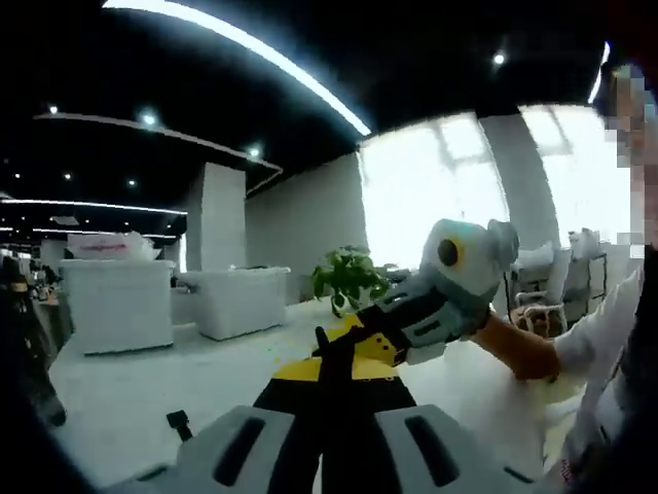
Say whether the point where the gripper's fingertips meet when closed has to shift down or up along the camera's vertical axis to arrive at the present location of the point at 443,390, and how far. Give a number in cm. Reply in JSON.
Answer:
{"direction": "down", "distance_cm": 17.7}

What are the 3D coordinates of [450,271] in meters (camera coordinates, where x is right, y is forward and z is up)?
(0.093, 0.159, -0.016)

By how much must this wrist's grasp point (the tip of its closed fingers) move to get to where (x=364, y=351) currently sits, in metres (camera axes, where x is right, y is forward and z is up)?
(0.022, 0.015, -0.019)

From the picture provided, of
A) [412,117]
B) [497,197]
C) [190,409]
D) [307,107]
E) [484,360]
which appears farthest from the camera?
[412,117]

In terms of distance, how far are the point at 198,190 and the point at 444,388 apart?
10.888ft

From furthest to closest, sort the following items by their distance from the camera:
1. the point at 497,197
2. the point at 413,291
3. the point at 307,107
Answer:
the point at 307,107 → the point at 497,197 → the point at 413,291

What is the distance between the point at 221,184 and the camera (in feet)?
8.96

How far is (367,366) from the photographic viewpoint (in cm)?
9.1

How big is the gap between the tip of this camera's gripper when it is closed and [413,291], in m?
0.10

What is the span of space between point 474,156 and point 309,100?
2.08 m

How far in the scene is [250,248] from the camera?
13.642 feet

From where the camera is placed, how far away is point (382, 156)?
275.7cm

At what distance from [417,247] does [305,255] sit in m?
1.69

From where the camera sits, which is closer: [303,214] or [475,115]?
[475,115]

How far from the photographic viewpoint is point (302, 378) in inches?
3.18

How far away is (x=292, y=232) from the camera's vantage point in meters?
3.53

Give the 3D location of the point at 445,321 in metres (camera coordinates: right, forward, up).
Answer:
(0.088, 0.152, -0.056)

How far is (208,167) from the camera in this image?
254.3cm

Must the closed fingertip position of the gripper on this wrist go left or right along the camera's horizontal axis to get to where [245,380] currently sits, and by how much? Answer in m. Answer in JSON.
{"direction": "left", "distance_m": 0.186}

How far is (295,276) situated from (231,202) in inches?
60.11

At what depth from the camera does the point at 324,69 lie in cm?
164.6

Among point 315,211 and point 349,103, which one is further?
point 315,211

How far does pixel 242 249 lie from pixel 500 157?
3674 mm

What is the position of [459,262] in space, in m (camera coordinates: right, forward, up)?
(0.096, 0.151, -0.009)

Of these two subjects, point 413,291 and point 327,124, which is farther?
point 327,124

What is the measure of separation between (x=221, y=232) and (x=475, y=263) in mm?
3049

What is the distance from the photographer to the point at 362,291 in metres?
0.96
